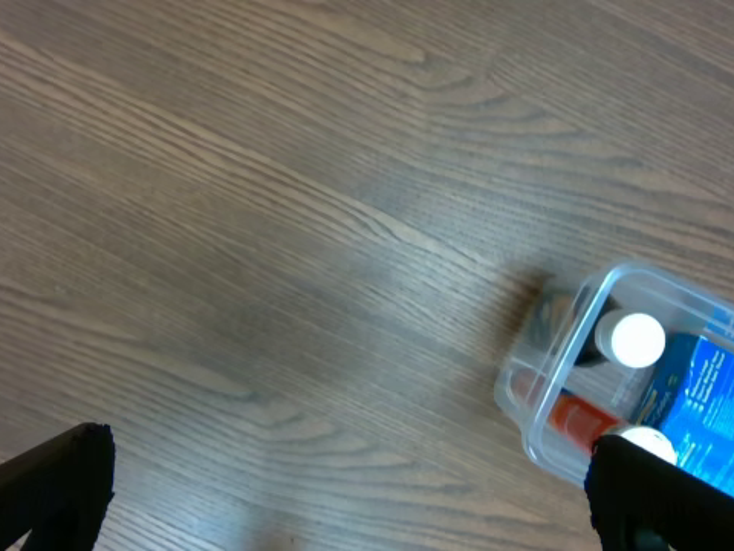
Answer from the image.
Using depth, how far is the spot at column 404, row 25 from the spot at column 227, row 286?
Roughly 23.4 cm in a straight line.
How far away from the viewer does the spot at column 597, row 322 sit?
Around 29.6 cm.
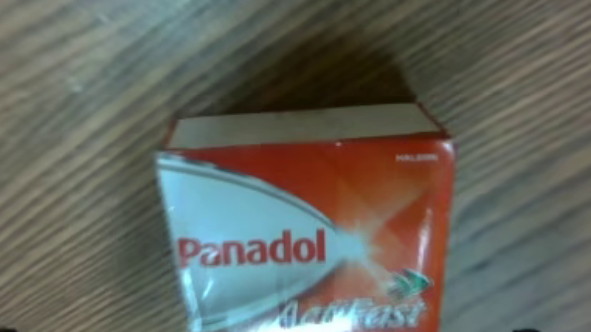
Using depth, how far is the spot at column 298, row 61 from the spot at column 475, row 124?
Roughly 5.5 cm in a straight line.
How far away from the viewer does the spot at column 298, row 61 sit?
Around 14.3 cm.
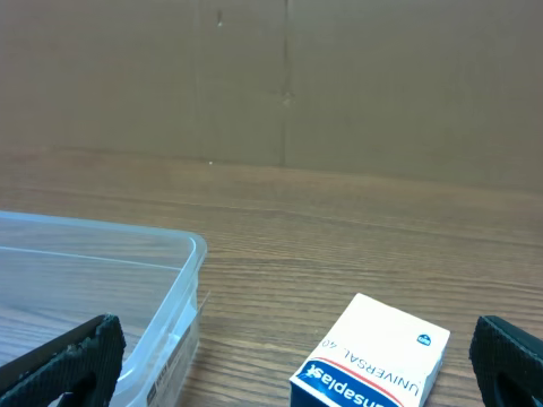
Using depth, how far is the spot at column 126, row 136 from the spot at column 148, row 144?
Roughly 4.3 cm in a straight line.
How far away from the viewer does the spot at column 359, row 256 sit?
Around 42.1 cm.
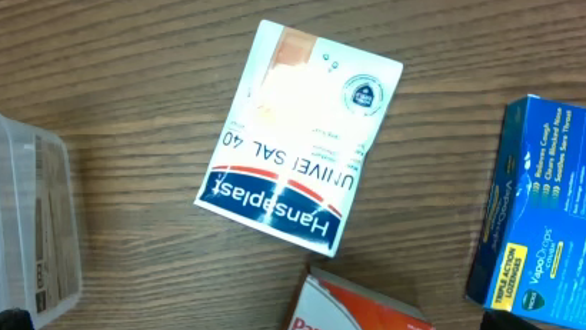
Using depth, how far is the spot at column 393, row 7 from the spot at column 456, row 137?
Roughly 8.6 cm in a straight line.
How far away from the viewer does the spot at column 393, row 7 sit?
Around 28.5 cm.
